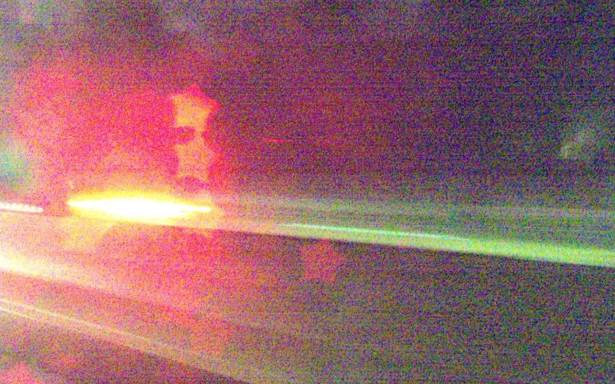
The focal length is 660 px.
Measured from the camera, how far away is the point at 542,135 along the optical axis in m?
30.5

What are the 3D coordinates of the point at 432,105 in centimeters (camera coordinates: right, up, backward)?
(648, 443, -3516)

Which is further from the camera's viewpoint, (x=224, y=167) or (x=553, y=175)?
(x=224, y=167)

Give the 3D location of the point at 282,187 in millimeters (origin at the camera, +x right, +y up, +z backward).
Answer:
(-1314, 281, -34659)

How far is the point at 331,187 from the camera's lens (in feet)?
108

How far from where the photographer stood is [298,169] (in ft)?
121

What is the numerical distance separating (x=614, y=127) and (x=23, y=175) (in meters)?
40.8

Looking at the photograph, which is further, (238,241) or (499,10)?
(499,10)

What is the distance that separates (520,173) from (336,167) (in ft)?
31.3

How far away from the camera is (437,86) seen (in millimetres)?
34506

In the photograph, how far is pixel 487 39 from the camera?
1473 inches

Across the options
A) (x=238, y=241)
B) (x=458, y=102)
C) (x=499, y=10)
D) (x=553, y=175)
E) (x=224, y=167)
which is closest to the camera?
(x=238, y=241)

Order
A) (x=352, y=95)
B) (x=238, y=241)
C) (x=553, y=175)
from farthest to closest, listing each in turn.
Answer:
(x=352, y=95) > (x=553, y=175) > (x=238, y=241)

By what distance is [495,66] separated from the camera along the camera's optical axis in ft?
120

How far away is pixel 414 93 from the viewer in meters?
34.1

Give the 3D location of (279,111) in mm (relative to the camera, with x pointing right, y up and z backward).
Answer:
(-2106, 5859, -48685)

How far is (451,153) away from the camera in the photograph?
32.5m

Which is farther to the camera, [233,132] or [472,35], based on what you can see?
[233,132]

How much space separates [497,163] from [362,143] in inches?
304

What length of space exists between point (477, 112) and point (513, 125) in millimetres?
1986

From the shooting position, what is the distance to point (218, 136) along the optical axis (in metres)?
41.7

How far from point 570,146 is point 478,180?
4481mm

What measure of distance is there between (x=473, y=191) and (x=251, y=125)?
18539 mm
